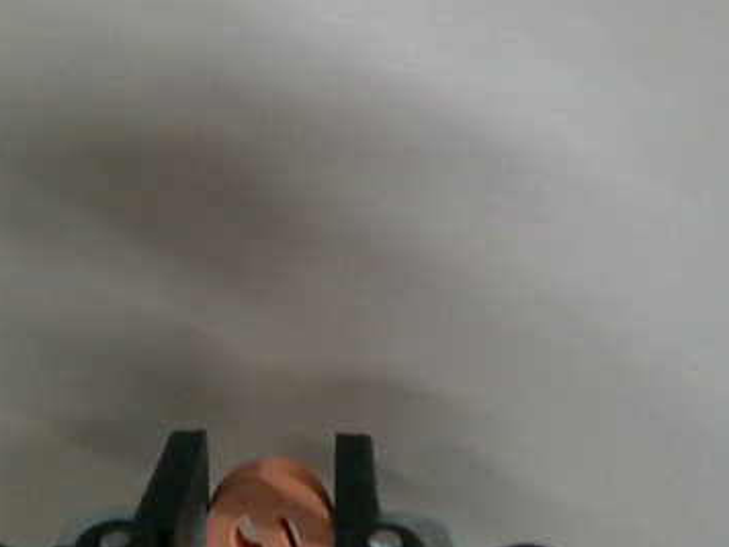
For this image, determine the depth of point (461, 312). Around 18.7 centimetres.
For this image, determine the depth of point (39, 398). Around 18.4 centimetres.
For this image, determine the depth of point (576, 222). Around 18.4 centimetres.
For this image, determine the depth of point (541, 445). Around 19.6 centimetres.
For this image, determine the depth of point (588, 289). Around 18.8 centimetres.
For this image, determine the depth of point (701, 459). Around 20.0 centimetres.
